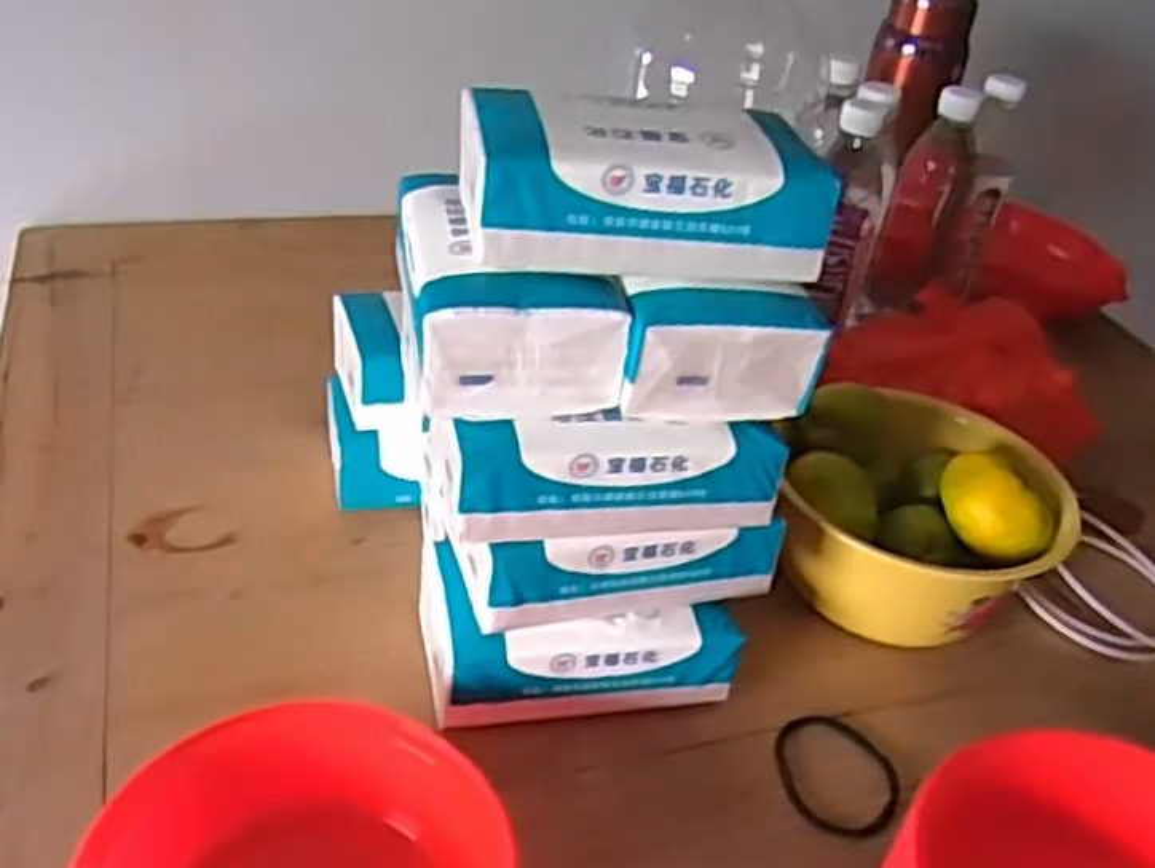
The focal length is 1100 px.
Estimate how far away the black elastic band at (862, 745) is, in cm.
57.1
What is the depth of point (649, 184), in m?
0.468
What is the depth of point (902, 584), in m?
0.629
